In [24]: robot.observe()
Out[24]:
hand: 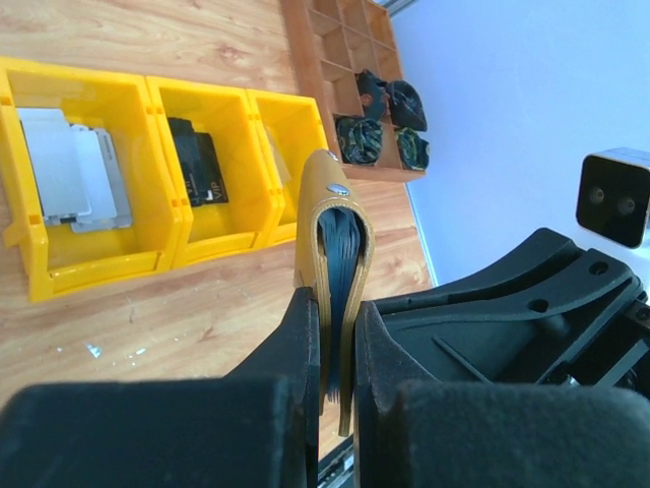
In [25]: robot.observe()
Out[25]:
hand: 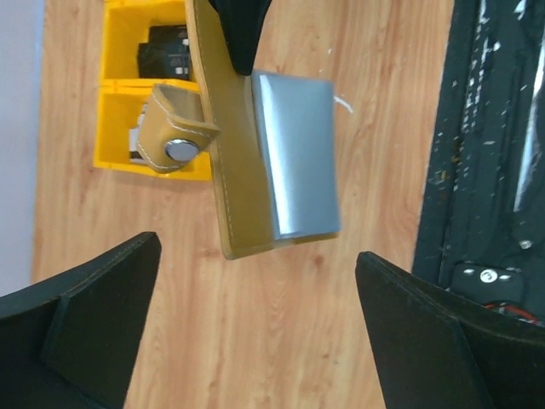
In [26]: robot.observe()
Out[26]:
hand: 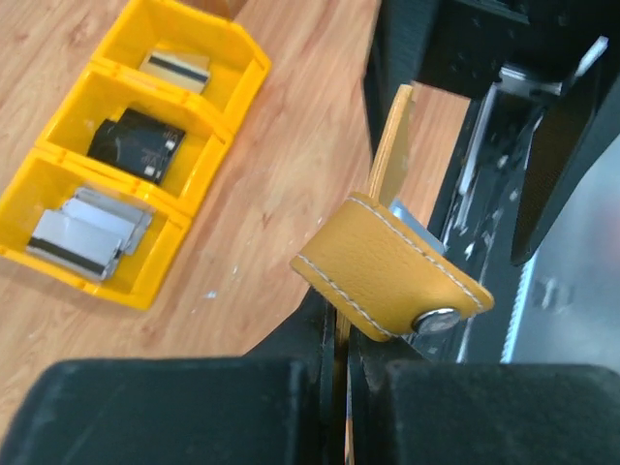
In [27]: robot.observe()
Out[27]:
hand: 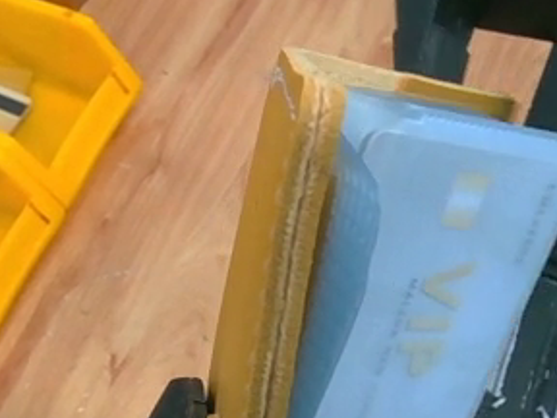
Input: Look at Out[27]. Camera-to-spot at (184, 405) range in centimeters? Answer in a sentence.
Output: The spot at (184, 405) lies at roughly 13.0 cm from the camera.
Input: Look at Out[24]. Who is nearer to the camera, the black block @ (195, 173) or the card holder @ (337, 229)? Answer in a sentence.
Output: Of the black block @ (195, 173) and the card holder @ (337, 229), nearest the camera position is the card holder.
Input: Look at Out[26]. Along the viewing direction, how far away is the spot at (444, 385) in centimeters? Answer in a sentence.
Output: The picture puts the spot at (444, 385) at a depth of 3.2 cm.
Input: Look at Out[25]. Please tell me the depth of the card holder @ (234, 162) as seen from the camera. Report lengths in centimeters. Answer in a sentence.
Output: The card holder @ (234, 162) has a depth from the camera of 16.2 cm.
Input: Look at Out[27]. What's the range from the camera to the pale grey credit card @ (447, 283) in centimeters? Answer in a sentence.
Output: Along the camera's viewing axis, the pale grey credit card @ (447, 283) is 16.0 cm out.
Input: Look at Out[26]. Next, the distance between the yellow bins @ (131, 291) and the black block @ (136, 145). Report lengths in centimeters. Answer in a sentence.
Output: A string stretched from the yellow bins @ (131, 291) to the black block @ (136, 145) would measure 19.2 cm.
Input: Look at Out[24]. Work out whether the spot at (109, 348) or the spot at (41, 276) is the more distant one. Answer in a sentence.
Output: Comparing the spot at (109, 348) with the spot at (41, 276), the object at greater depth is the spot at (109, 348).
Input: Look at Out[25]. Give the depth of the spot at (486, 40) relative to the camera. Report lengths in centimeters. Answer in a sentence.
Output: The spot at (486, 40) lies at roughly 42.0 cm from the camera.
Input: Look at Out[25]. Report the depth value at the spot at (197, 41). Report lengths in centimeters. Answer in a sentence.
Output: The estimated depth of the spot at (197, 41) from the camera is 14.8 cm.
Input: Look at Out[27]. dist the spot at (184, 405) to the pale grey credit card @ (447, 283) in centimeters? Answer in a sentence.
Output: In the real scene, the spot at (184, 405) and the pale grey credit card @ (447, 283) are separated by 5.8 cm, point to point.
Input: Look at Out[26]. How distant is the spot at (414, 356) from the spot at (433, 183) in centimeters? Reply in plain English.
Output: Straight-line distance, the spot at (433, 183) to the spot at (414, 356): 52.6 cm.
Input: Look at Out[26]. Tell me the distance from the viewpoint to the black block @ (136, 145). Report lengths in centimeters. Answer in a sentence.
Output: The black block @ (136, 145) sits 55.4 cm from the camera.
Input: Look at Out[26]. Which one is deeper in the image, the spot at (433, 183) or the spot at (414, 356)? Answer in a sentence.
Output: Depth comparison of the spot at (414, 356) and the spot at (433, 183): the farther is the spot at (433, 183).
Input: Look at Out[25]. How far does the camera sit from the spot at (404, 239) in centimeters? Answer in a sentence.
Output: From the lens, the spot at (404, 239) is about 46.0 cm away.
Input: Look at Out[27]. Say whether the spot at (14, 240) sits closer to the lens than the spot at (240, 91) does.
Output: yes
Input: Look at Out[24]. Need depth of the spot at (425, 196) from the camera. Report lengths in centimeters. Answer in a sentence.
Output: Looking through the camera, the spot at (425, 196) is about 94.4 cm away.
